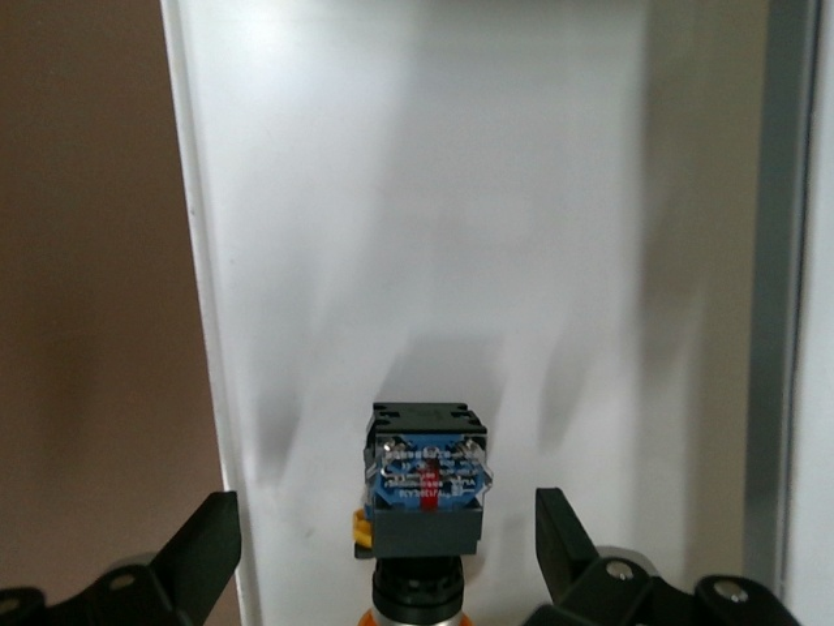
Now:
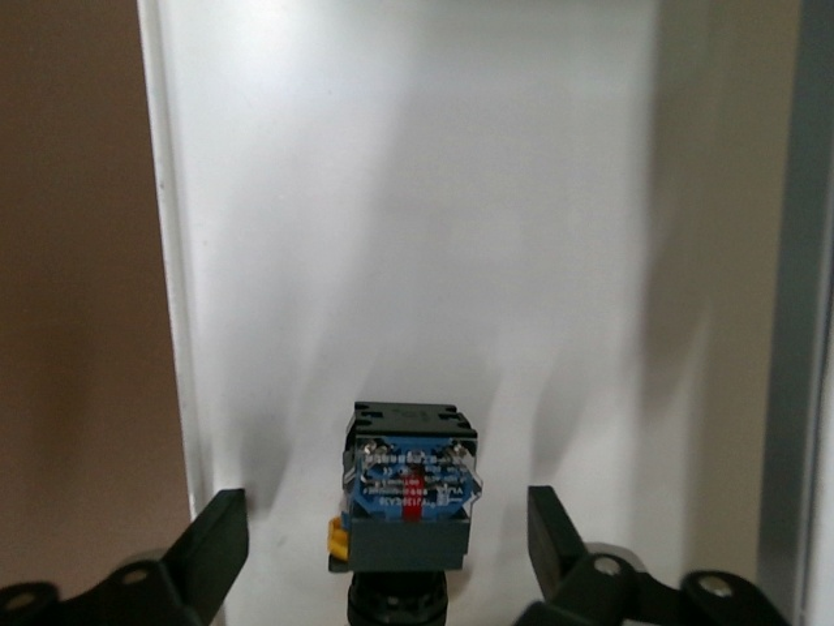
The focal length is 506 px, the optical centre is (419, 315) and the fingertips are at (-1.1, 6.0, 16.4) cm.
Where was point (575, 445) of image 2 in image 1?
[579, 422]
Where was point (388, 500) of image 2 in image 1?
[407, 492]
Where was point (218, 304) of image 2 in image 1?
[244, 313]
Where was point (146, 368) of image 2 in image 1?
[165, 371]
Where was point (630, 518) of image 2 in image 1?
[632, 486]
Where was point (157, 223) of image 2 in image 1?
[188, 245]
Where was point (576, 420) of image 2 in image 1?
[580, 399]
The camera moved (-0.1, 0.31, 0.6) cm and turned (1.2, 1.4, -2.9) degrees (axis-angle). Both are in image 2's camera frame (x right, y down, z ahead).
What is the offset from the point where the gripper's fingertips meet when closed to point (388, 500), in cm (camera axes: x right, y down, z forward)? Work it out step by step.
Match in image 1: (407, 492)
Lens distortion: small
Corrected for the turn = (407, 492) rotated by (-1.2, -1.4, 2.9) degrees = (385, 503)
Shift in x = 385 - 388 = -3 px, too small to triangulate
Depth ≈ 13.1 cm
Right of the camera = (x - centre x) · depth / focal length = (388 - 419) · 13.1 / 506 = -0.8 cm
Down from the camera = (y - centre y) · depth / focal length = (500 - 315) · 13.1 / 506 = 4.8 cm
Offset = (right, down, depth) - fingertips = (-0.8, 4.8, 13.1) - (-1.1, 6.0, 16.4) = (0.3, -1.2, -3.3) cm
Between the fingers? maybe
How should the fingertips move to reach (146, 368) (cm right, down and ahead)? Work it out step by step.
Match in image 1: (165, 371)
Lens distortion: small
Corrected for the turn = (165, 371) rotated by (-1.2, -1.4, 2.9) degrees = (146, 369)
Shift in y = 369 - 368 = 1 px, too small to triangulate
Depth ≈ 35.0 cm
Right of the camera ≈ -19.1 cm
Down from the camera ≈ 3.7 cm
Offset = (right, down, depth) - fingertips = (-19.1, 3.7, 35.0) - (-1.1, 6.0, 16.4) = (-18.0, -2.3, 18.6) cm
Between the fingers? no
